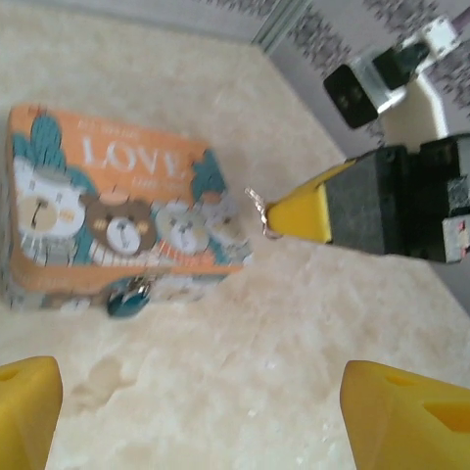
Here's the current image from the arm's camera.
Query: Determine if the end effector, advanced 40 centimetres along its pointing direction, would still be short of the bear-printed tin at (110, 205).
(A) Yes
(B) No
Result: (B)
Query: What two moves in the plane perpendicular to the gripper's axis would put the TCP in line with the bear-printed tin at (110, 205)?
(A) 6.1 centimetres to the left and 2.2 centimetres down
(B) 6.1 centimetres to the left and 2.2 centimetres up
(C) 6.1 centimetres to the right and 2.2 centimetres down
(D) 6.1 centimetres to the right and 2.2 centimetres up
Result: (A)
